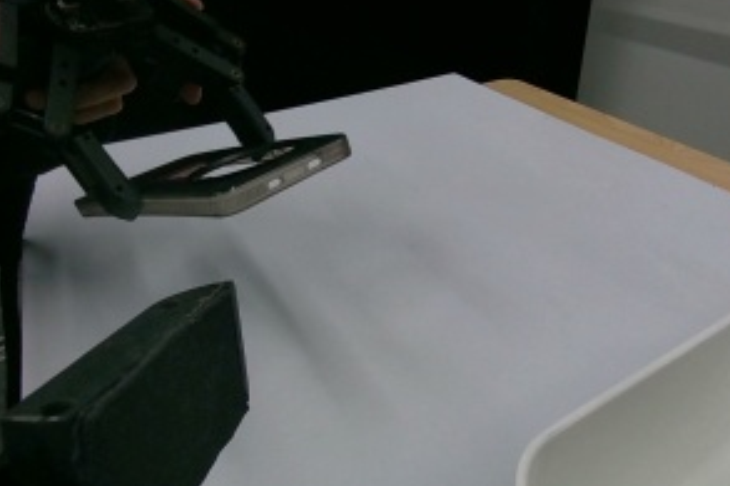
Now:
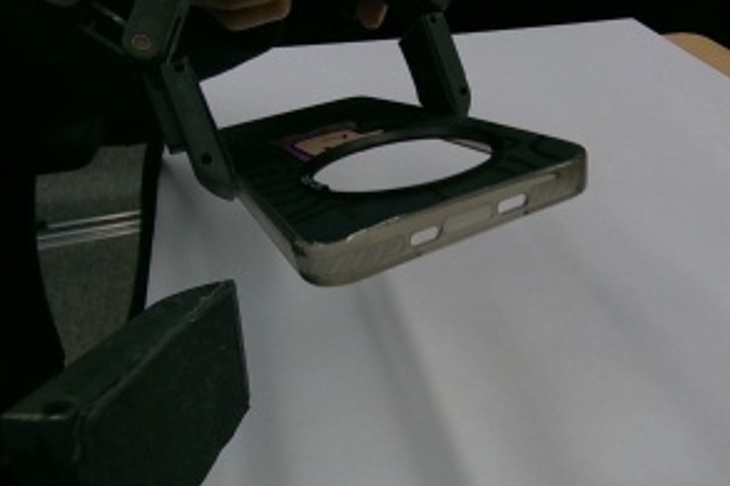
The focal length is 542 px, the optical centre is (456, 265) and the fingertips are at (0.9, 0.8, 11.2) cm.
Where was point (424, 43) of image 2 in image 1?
[237, 105]
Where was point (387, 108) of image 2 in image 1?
[220, 152]
